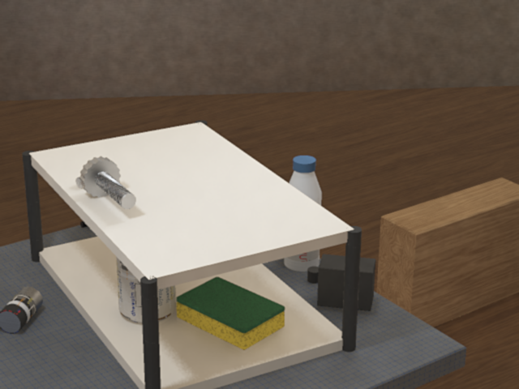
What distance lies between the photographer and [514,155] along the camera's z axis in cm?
402.2

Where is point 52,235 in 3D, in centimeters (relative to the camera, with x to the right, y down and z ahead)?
(-29.9, 5.9, 156.6)

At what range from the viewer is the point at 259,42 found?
4.557 meters

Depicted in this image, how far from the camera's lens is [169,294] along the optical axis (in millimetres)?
1310

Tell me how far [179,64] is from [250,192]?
3.296 metres

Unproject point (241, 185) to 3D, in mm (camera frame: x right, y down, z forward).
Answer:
(-23, -11, 1340)

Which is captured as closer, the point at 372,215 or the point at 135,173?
the point at 135,173

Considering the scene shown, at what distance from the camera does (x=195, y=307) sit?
4.252 ft

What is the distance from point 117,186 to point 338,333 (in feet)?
1.034

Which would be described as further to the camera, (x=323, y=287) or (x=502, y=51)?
(x=502, y=51)

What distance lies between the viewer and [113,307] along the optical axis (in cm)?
135.0

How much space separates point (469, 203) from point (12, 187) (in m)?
1.631

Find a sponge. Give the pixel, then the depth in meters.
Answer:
[230, 312], 1.285 meters

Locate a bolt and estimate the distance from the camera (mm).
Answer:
(105,181), 1272 mm

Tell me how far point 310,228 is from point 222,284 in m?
0.172

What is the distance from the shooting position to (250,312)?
1285mm

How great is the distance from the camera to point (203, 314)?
1289mm

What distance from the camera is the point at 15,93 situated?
14.854 ft

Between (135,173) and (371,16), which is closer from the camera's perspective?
(135,173)
